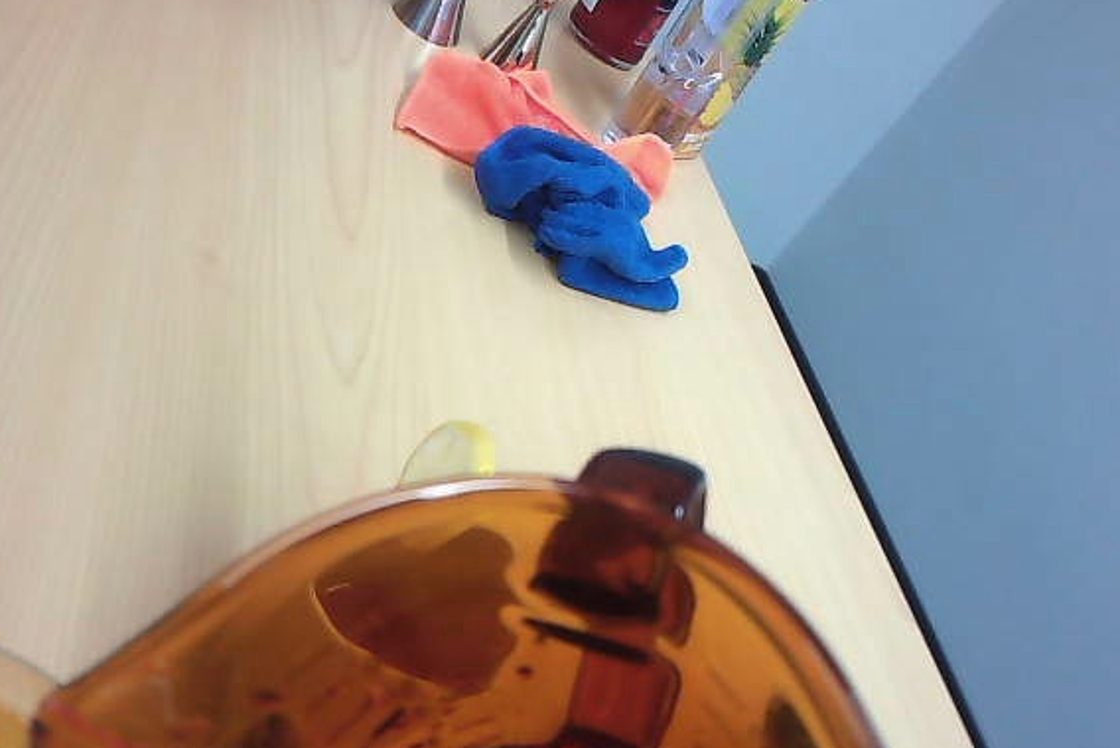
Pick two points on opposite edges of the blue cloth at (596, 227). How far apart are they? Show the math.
True size: about 17.4 cm
Endpoints: (500, 136), (676, 303)
Size in pixels = sqrt((676 - 500)^2 + (303 - 136)^2) = 243 px
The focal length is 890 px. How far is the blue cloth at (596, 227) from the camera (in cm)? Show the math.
Distance from the camera = focal length * true size / size in pixels = 890 * 17.4 / 243 = 63.7 cm
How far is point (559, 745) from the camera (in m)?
0.094
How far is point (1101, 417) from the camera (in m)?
1.670
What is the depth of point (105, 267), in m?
0.418
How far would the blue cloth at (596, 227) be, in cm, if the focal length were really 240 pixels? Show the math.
Distance from the camera = focal length * true size / size in pixels = 240 * 17.4 / 243 = 17.2 cm
